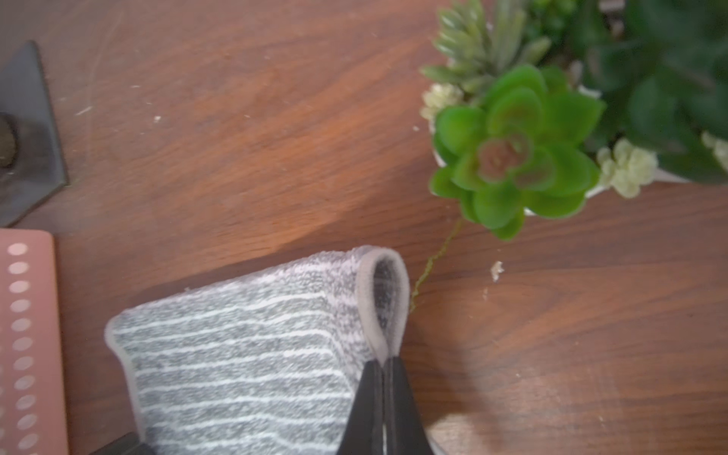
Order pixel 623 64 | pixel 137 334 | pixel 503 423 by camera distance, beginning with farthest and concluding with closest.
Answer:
pixel 137 334 > pixel 503 423 > pixel 623 64

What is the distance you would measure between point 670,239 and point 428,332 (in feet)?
0.41

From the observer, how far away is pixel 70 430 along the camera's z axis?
0.771 feet

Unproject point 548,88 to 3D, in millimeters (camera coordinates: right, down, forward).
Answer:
(55, -41, 79)

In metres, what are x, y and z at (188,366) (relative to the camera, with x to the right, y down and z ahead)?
(-0.129, 0.091, 0.181)

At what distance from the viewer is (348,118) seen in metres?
0.17

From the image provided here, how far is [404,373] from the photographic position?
0.08m

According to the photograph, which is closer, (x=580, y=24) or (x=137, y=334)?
(x=580, y=24)

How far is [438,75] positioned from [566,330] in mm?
134

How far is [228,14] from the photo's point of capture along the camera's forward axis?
19.2 cm

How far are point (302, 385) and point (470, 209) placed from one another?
13.5 centimetres

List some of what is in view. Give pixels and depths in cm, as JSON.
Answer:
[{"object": "green succulent", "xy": [512, 154], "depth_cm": 8.4}]

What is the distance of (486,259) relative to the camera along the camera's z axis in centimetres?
14.4

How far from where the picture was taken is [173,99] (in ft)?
0.68

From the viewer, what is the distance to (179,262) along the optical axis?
0.20m

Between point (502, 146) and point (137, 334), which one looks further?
point (137, 334)

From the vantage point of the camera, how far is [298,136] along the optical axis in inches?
6.89

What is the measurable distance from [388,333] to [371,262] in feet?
0.10
